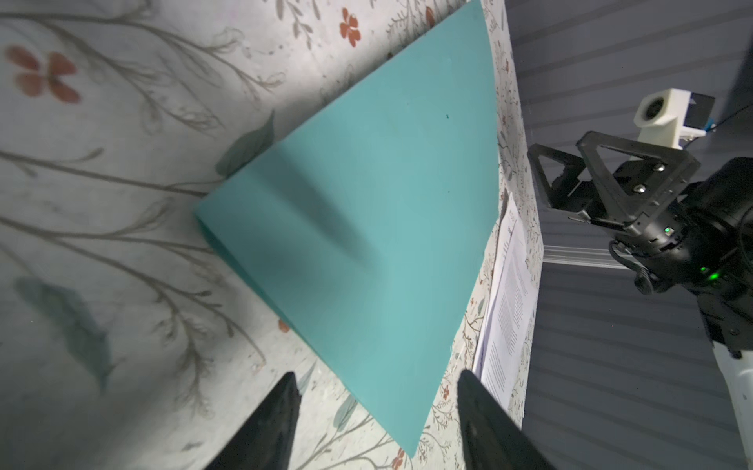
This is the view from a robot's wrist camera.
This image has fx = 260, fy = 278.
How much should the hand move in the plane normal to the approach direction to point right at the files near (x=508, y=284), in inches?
Right by 9.2 in, then down by 7.5 in.
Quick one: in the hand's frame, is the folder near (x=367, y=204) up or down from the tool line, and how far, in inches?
Up by 1.5 in.
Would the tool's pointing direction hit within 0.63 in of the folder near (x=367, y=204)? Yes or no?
No.
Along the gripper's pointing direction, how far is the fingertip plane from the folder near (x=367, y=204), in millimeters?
69 mm.
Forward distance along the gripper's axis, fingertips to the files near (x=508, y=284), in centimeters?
30.9 cm.
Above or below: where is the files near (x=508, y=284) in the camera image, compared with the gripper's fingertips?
Above.
